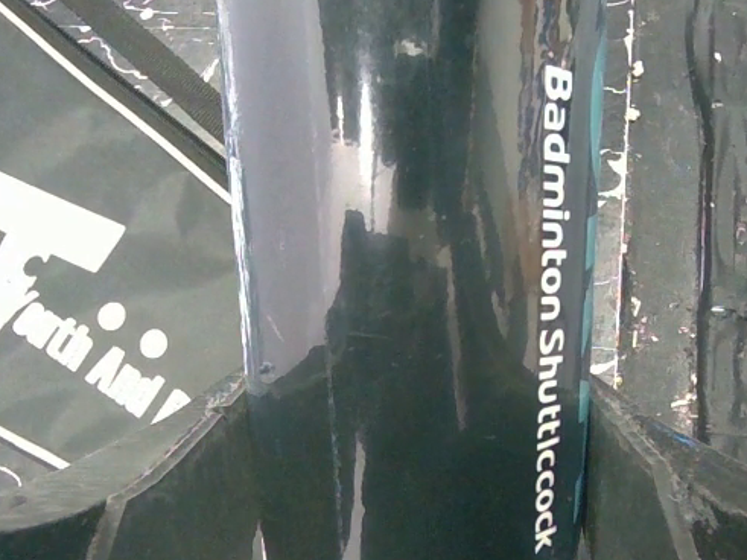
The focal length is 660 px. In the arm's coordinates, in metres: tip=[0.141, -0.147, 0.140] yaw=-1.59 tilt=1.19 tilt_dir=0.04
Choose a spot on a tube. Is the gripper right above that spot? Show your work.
Tube: pixel (413, 41)
Spot straight below the gripper: (420, 384)
Gap right in the image: about 0.010 m
Gap up in the image: about 0.030 m
Image right, in the arm's axes = (cos(yaw), sin(yaw)) = (cos(-1.59), sin(-1.59)) = (-0.019, -1.000)
Image up, in the arm's axes = (-sin(yaw), cos(yaw)) = (1.000, -0.019)
Move = gap right * image right + gap up * image up = 0.010 * (-0.019, -1.000) + 0.030 * (1.000, -0.019) = (0.030, -0.011) m
Goal = tip + move = (0.141, -0.147) + (0.030, -0.011) = (0.171, -0.158) m
Length of the move = sqrt(0.030^2 + (-0.011)^2) = 0.032 m
Lined up (within 0.02 m)? 0.032 >= 0.02, so no
